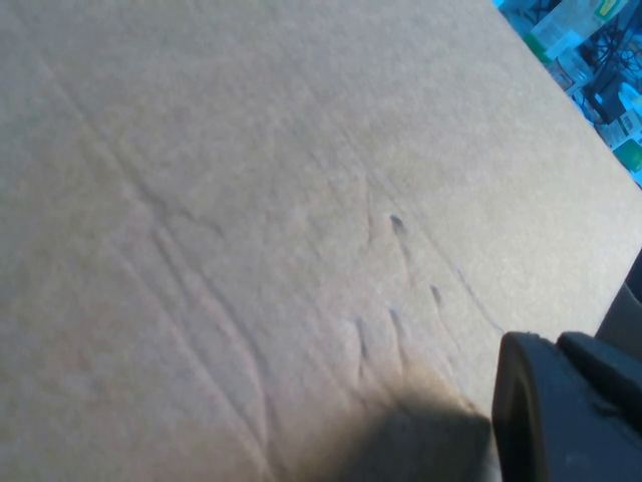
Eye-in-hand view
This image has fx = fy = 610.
Any idea how far the flat cardboard panel near (250, 202) is from pixel (280, 432)?
(A) 3.0 cm
(B) 5.0 cm
-> B
What distance is the flat cardboard panel near (250, 202) from the camera at?
(A) 26.7 cm
(B) 13.5 cm
-> B
What's nearer the camera in this picture, pixel (433, 294) or pixel (581, 200)?
(A) pixel (433, 294)
(B) pixel (581, 200)
-> A
Which sits closer to the camera, pixel (375, 205) or pixel (89, 446), in this frame?
(A) pixel (89, 446)
(B) pixel (375, 205)
-> A
8.5 cm: is pixel (145, 61) farther than that from the camera?
(A) No
(B) Yes
-> B
What's the z-distance of pixel (280, 432) from the camera?
(A) 11.4 cm
(B) 5.4 cm
-> A
